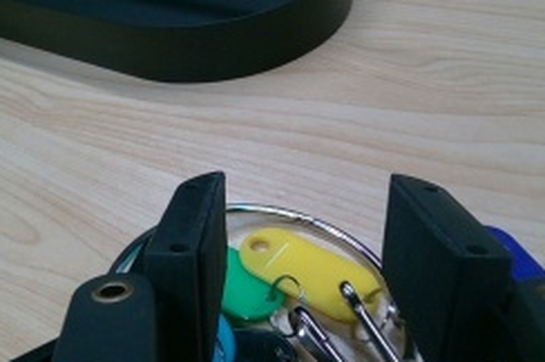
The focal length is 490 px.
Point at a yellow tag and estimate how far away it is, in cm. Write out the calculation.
Pixel: (280, 255)
Opposite edges: (244, 240), (374, 305)
Span in the image = √((374 − 244)² + (305 − 240)²) = 145 px
True span ≈ 4.7 cm
Distance = focal length × true span / span in the image = 490 × 4.7 / 145 = 15.9 cm
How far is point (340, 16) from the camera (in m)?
0.25
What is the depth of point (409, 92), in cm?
21.1
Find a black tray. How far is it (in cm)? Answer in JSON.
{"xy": [164, 3], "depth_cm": 28.3}
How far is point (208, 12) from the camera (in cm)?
27.1
